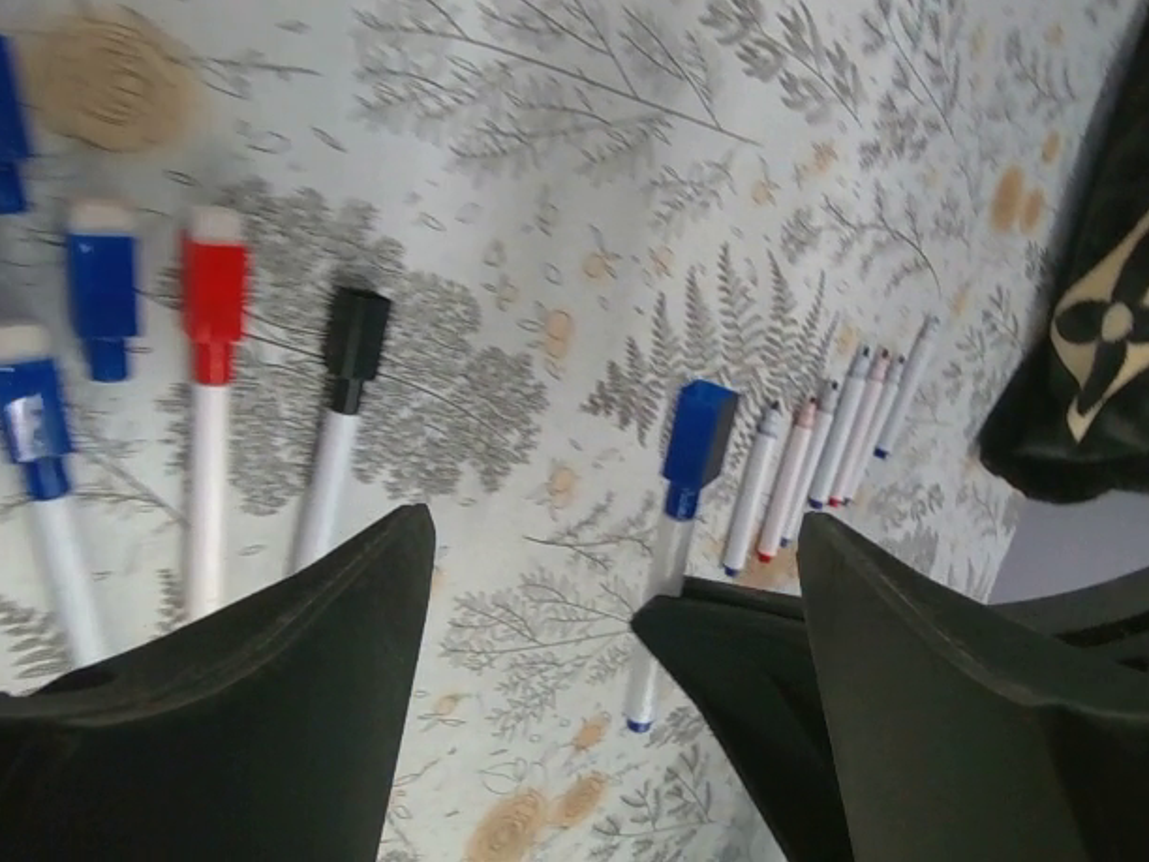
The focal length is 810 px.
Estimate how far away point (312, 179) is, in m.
0.206
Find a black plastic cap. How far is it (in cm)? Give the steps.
Position in the image: (359, 308)
Opposite edges: (339, 413), (364, 289)
Apparent size = sqrt((364 - 339)^2 + (413 - 289)^2) = 126 px
Real size ≈ 3.5 cm
Depth = focal length * real size / apparent size = 810 * 3.5 / 126 = 22.5 cm
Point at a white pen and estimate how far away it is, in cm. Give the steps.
Position in the image: (795, 451)
Opposite edges: (766, 560), (812, 397)
Apparent size = sqrt((812 - 766)^2 + (560 - 397)^2) = 169 px
Real size ≈ 8.5 cm
Depth = focal length * real size / apparent size = 810 * 8.5 / 169 = 40.7 cm
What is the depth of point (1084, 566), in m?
0.691
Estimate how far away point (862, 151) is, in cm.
36.4
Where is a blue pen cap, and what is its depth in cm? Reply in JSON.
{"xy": [706, 402], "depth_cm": 18.5}
